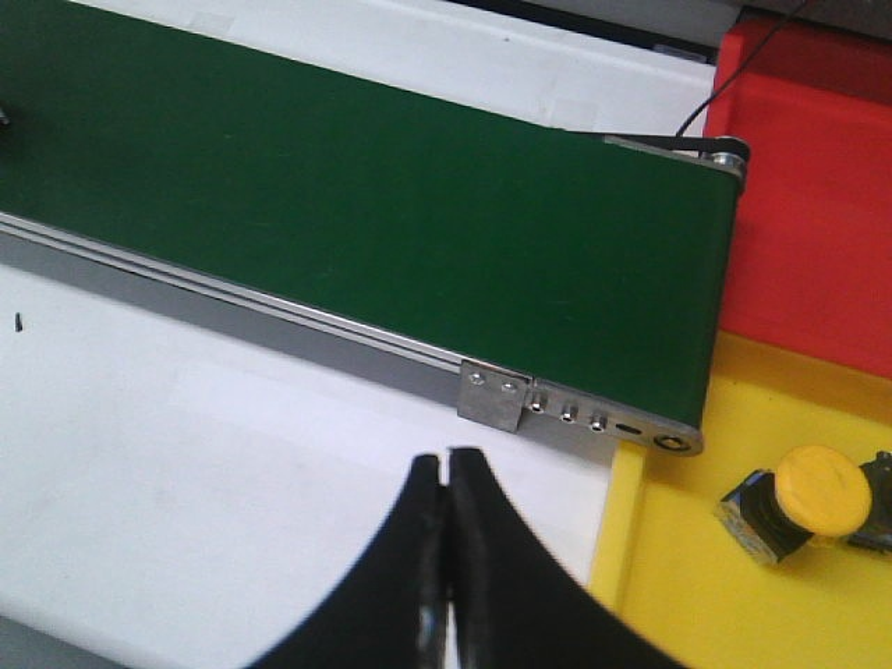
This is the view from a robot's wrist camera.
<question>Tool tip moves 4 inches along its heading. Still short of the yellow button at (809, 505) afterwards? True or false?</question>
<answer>true</answer>
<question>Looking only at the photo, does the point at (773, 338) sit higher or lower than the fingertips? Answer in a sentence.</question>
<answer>In the photo, the point at (773, 338) appears higher than the fingertips.</answer>
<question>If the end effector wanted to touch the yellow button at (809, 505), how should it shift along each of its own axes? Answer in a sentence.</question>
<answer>The gripper should go 5.8 inches to the right, 4.0 inches down and 5.6 inches forward.</answer>
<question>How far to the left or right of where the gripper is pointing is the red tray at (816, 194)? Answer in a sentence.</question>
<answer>It comes to 9.5 inches to the right.</answer>
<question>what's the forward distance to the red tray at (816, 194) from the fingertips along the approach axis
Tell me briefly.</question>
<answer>Around 14.1 inches forward.</answer>
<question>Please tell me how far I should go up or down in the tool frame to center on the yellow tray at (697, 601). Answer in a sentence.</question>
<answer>Jog 6.9 inches down.</answer>
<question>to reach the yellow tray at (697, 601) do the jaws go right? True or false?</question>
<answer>true</answer>
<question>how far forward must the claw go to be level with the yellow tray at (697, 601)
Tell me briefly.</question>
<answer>Something like 6.7 inches.</answer>
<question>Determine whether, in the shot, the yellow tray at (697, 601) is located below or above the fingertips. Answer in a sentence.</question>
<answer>In the shot, the yellow tray at (697, 601) is below the fingertips.</answer>
